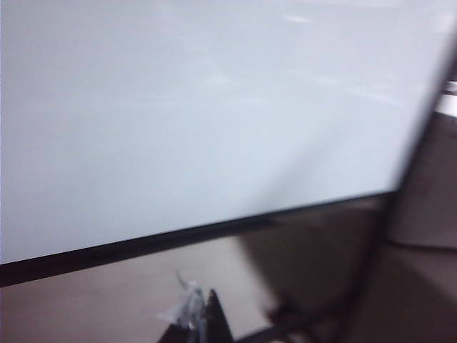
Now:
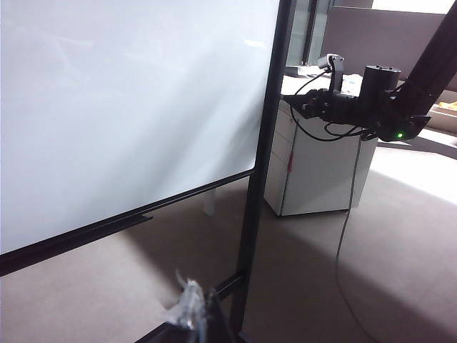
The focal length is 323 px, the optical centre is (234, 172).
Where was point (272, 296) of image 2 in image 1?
[381, 331]
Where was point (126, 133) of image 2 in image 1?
[274, 140]
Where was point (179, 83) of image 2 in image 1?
[332, 94]
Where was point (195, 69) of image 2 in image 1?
[350, 80]
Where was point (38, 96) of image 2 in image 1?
[212, 99]
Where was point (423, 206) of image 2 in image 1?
out of view
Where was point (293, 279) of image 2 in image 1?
[408, 318]
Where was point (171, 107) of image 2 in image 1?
[319, 117]
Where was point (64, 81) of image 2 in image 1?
[234, 88]
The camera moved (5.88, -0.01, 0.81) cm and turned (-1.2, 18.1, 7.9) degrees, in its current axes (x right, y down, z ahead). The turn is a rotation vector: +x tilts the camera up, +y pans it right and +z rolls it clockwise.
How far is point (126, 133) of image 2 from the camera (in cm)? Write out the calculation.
In image 1: (274, 140)
Lens distortion: small
Without the rotation = (274, 140) rotated by (1.2, -18.1, -7.9) degrees = (166, 135)
Disparity in x = 166 − 126 = 40 px
Pixels from centre = 166 − 234 = -68 px
Depth = (focal length × move right − pixels from centre × move ahead) ÷ disparity = (323 × 5.88 − (-68) × 0.81) ÷ 40 = (1899.24 − (-55.08)) ÷ 40 = 1954.32 ÷ 40 = 48.9 cm
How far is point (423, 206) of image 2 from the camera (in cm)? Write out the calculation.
In image 1: out of view, so can't triangulate
Estimated depth ≈ 211.9 cm
